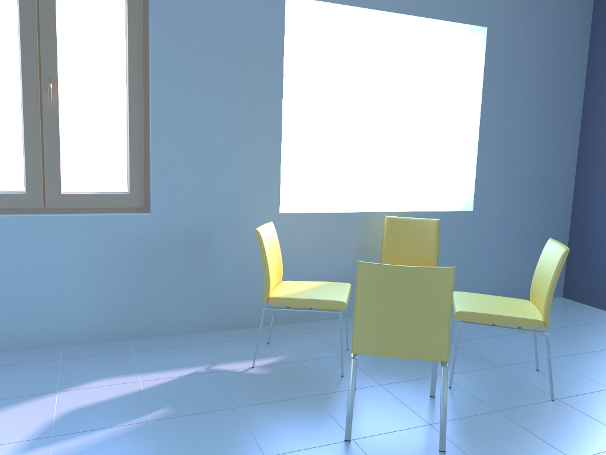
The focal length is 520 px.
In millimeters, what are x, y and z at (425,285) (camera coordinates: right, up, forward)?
(437, -205, 1869)

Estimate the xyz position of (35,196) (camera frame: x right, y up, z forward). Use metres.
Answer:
(-1.40, 0.16, 2.74)

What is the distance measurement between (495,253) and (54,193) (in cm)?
299

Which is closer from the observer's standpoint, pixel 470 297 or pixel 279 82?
pixel 470 297

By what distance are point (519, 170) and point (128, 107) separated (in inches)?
109

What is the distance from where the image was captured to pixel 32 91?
2.66m

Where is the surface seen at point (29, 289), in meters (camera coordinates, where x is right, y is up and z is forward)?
(-1.43, -0.32, 2.74)

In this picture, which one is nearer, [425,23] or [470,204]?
[425,23]

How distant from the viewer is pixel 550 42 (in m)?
3.83

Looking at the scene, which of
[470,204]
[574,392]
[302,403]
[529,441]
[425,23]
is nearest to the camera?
[529,441]

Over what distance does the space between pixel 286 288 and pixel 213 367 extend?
539 mm

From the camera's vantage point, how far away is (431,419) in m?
2.19

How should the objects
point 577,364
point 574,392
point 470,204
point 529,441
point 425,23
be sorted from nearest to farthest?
1. point 529,441
2. point 574,392
3. point 577,364
4. point 425,23
5. point 470,204

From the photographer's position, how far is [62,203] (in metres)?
2.79

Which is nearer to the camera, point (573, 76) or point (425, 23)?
point (425, 23)

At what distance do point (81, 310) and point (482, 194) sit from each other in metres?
2.75

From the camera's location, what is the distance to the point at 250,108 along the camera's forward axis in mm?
3048

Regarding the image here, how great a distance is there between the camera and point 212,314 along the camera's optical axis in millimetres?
3139

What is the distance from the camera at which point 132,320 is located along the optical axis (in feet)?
9.72

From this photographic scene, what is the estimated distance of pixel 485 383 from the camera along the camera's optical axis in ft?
8.38

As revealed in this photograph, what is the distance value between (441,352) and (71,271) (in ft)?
6.45

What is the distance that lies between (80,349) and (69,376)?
345 mm

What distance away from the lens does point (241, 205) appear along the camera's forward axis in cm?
311
